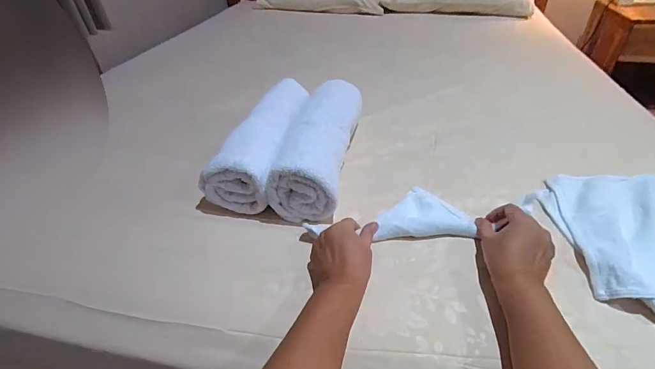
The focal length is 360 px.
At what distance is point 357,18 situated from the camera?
4.152 ft

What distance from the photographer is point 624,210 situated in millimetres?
504

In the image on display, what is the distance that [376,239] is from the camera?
0.508 m

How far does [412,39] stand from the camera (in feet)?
4.357

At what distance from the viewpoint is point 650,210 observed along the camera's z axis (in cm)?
50.1

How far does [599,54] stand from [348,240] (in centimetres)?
165.2

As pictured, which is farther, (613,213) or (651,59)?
(651,59)

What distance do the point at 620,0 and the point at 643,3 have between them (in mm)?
78

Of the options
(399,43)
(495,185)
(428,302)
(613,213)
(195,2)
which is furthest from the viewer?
(195,2)

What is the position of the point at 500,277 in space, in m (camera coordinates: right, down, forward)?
(0.202, 0.109, 0.417)

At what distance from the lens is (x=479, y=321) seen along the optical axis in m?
0.414

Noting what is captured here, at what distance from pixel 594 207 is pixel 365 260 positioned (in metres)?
0.347

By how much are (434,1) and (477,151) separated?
1.077 metres

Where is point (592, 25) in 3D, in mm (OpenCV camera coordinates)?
(1177, -706, 1583)

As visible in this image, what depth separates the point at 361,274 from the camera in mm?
436

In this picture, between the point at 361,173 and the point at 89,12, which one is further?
the point at 89,12

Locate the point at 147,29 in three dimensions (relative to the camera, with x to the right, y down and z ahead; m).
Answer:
(-0.812, -0.700, 1.602)

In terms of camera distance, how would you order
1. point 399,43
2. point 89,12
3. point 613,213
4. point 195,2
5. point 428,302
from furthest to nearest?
1. point 195,2
2. point 399,43
3. point 89,12
4. point 613,213
5. point 428,302

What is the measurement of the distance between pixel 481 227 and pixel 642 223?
0.216 metres

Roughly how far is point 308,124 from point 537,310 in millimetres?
414

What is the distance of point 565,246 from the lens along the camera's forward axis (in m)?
0.482

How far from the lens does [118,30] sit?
1.461 metres

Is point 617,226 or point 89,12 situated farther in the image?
point 89,12
